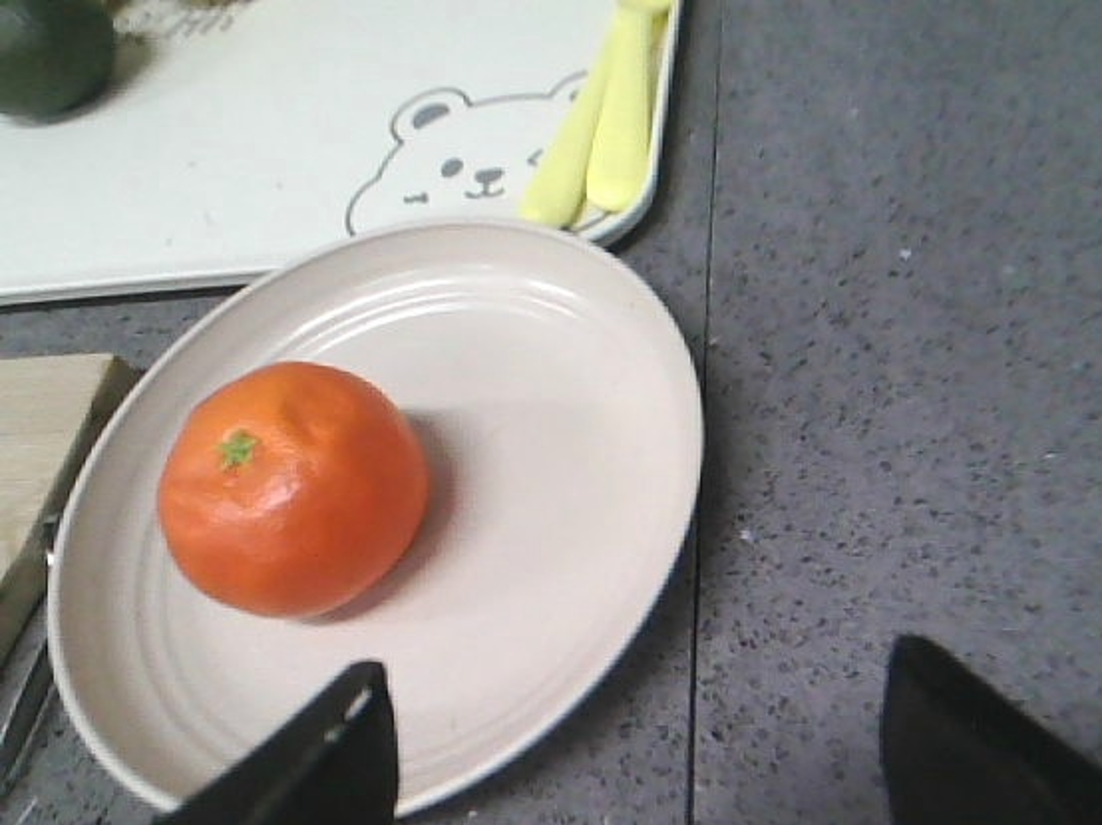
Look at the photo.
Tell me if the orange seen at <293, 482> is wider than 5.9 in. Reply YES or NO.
NO
